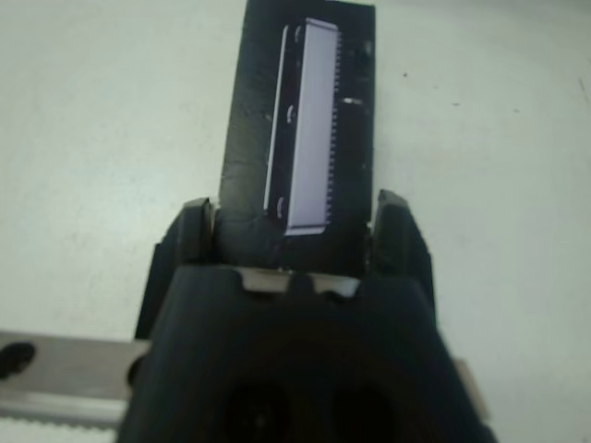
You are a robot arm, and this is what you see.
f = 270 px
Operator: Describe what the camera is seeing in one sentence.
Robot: A dark gripper is at or around a black rectangular item with a picture of a comb-like object on it, over a pale surface, with a metal strip with dark holes at the lower left.
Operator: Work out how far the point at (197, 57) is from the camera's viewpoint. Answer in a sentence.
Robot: Along the camera's viewing axis, the point at (197, 57) is 0.139m out.
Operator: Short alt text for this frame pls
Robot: Gripper at a black rectangular item
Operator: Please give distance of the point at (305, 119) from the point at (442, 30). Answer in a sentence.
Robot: The distance of the point at (305, 119) from the point at (442, 30) is about 0.133m.
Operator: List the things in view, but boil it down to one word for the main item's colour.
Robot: Black
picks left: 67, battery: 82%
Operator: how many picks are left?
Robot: 67 picks
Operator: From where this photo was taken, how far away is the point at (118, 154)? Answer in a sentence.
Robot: The point at (118, 154) has a depth from the camera of 0.119m.
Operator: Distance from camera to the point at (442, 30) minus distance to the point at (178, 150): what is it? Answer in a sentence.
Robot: The camera's distance to the point at (442, 30) is greater than its distance to the point at (178, 150) by 0.038m.
